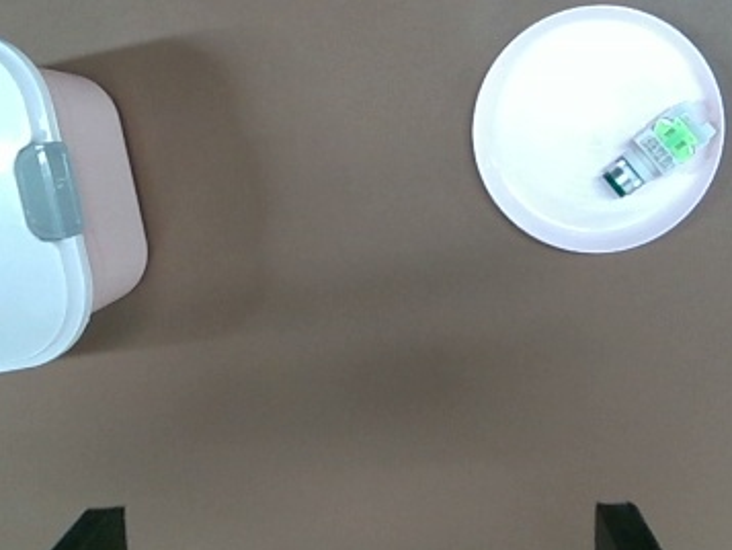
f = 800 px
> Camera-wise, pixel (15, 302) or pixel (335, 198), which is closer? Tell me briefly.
I'd say pixel (15, 302).
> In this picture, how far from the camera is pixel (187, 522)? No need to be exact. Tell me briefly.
75 cm or so.
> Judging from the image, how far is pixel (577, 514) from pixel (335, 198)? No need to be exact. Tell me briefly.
I get 33 cm.
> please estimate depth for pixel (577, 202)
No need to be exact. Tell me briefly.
Estimated at 60 cm.
